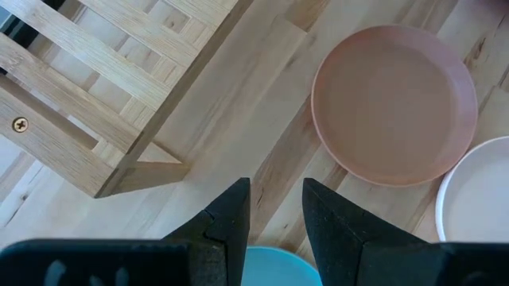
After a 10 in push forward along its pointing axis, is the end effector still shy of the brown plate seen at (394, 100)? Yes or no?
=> no
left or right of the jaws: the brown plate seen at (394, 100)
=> right
